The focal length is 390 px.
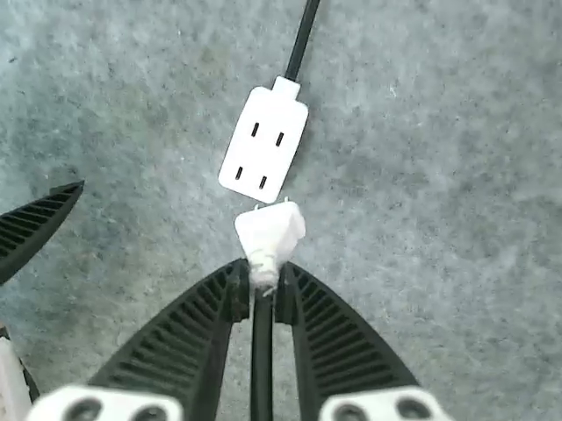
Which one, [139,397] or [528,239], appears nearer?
[139,397]

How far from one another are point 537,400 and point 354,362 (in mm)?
218

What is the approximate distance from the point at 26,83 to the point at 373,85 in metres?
0.170

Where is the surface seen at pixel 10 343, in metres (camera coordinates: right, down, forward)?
(-0.165, 0.079, 0.234)

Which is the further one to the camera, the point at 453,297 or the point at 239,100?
the point at 453,297

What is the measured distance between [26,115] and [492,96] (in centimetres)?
22.9

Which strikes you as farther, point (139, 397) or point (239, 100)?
point (239, 100)

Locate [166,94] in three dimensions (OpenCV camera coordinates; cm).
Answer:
(-6.0, -5.7, 19.5)

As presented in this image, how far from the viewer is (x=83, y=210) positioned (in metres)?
0.211

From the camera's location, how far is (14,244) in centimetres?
14.7

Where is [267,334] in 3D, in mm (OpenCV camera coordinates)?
(-7, 37, 118)

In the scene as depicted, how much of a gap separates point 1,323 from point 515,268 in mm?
294

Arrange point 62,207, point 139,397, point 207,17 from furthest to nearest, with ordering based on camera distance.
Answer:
point 207,17 > point 62,207 > point 139,397

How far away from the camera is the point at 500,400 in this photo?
0.784ft

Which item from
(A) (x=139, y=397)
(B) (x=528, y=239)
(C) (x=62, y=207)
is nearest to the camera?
(A) (x=139, y=397)

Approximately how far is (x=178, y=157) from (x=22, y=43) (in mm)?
90

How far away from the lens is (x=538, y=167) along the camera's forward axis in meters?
0.201

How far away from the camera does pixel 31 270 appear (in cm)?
22.2

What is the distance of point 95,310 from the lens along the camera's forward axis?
228 millimetres

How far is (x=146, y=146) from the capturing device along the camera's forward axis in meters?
0.202

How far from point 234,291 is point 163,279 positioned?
119 millimetres

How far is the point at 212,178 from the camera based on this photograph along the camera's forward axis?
0.674 ft

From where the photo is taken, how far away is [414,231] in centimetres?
21.1
